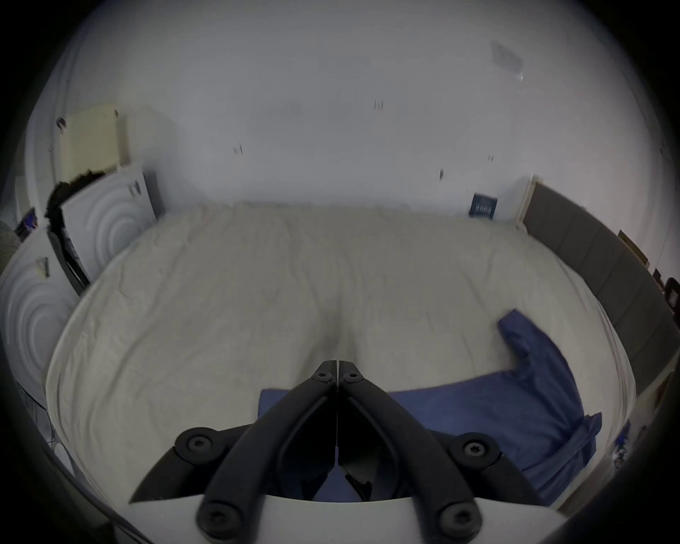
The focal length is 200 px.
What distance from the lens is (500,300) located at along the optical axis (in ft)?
1.314

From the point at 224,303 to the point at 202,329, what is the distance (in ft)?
0.243

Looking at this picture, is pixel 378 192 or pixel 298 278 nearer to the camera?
pixel 298 278

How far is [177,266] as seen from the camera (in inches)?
17.74

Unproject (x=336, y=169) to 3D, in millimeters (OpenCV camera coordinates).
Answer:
(-16, -470, 835)

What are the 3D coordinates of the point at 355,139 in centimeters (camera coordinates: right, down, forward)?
(6.6, -57.9, 74.9)

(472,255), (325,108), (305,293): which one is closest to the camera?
(305,293)

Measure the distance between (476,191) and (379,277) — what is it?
0.871 metres

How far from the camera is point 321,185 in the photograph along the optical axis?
88.6 cm

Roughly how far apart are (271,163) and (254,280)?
2.197 ft

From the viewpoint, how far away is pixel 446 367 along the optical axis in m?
0.284

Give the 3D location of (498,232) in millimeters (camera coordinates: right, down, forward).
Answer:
(732, -188, 739)

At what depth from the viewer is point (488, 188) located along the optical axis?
2.737 ft

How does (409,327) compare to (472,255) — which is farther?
(472,255)

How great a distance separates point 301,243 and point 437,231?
492 millimetres

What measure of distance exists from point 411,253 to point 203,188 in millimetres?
1081

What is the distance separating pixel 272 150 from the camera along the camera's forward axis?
77.8 centimetres

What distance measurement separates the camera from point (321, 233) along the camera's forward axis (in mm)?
609

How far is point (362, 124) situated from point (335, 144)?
150 mm

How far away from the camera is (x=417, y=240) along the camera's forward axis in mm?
612

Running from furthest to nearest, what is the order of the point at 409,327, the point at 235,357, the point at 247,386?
the point at 409,327, the point at 235,357, the point at 247,386

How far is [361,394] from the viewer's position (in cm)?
7.5

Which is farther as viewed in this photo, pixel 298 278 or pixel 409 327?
pixel 298 278
